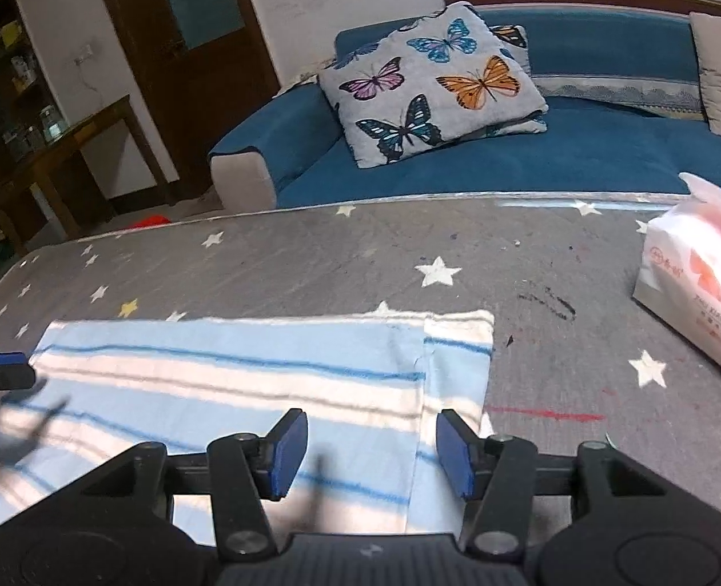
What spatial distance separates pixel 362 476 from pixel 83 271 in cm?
46.4

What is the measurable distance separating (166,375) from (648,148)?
128.9 cm

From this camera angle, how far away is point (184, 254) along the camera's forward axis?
15.67 inches

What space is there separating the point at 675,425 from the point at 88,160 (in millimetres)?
3160

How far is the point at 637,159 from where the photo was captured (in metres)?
0.935

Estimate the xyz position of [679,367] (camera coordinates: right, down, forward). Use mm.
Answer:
(165, 36, 172)

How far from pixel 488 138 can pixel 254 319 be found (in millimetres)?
1105

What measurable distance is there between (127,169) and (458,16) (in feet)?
7.185

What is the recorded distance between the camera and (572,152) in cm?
101.5

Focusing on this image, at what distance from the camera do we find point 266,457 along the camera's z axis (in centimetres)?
9.5

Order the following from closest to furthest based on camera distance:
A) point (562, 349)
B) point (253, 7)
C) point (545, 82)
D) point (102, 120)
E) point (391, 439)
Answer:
point (391, 439) → point (562, 349) → point (545, 82) → point (253, 7) → point (102, 120)

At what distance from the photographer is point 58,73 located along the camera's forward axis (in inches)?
76.59

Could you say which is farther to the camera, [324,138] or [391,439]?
[324,138]

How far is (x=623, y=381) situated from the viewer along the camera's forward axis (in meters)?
0.179

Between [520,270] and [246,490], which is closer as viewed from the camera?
[246,490]

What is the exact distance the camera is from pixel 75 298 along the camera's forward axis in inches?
16.04

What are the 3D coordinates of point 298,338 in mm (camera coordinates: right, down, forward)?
(-38, 28, 256)

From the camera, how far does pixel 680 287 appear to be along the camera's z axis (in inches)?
6.79

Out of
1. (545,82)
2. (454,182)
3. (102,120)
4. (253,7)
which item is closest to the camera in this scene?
(454,182)

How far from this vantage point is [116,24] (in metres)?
1.670

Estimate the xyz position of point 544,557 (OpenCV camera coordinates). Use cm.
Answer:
(2.6, 3.7, 4.8)

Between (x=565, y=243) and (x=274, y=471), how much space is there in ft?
0.817

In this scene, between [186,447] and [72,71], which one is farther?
[72,71]
